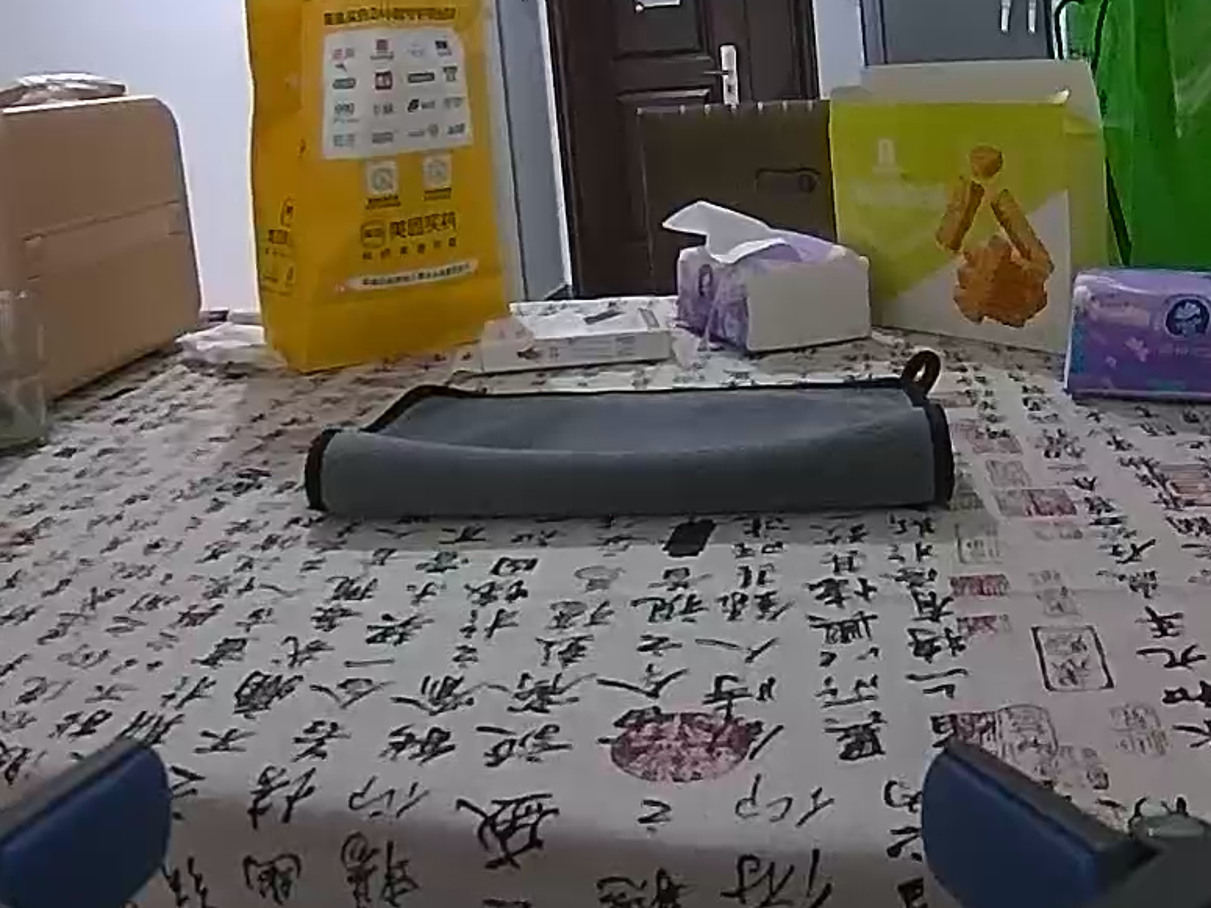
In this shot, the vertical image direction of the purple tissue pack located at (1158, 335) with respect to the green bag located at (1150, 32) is down.
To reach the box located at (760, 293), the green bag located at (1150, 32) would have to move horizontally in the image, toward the left.
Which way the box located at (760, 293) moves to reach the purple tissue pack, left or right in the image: right.
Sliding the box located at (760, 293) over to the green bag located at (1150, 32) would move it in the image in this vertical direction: up.
